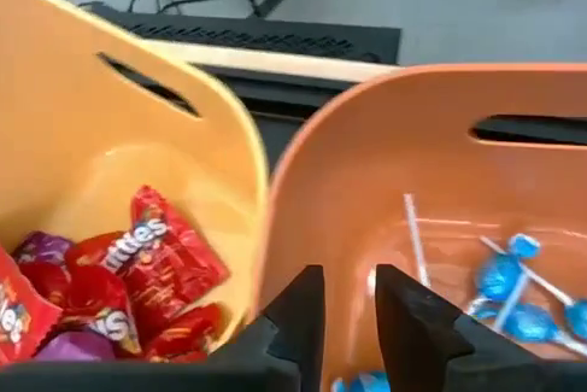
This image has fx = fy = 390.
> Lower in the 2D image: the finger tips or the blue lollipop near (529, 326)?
The blue lollipop near (529, 326).
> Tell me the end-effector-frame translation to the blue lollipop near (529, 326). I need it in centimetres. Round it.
10 right / 6 down / 6 forward
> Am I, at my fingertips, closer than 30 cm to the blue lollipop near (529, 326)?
Yes.
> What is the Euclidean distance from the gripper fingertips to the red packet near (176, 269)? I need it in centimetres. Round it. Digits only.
16
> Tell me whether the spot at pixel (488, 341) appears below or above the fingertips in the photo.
Below.
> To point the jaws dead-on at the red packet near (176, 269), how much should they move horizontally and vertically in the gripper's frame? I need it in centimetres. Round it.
9 left / 6 down
